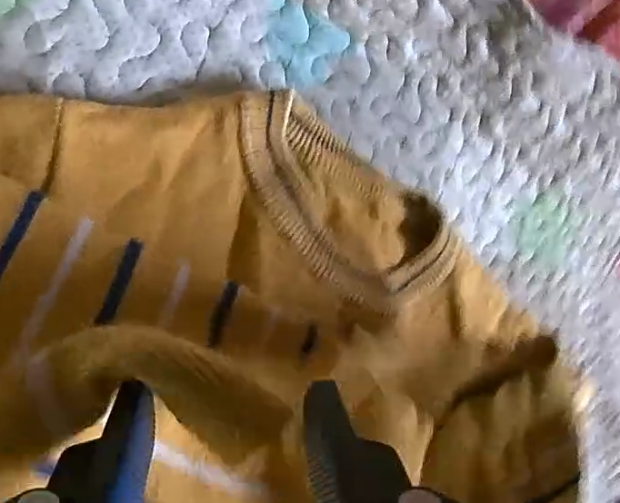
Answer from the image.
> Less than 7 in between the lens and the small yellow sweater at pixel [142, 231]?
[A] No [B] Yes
A
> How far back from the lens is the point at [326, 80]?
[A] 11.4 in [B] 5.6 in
A
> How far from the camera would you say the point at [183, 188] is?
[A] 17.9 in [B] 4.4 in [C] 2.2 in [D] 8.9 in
D
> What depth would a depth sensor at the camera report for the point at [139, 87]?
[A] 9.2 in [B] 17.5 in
A
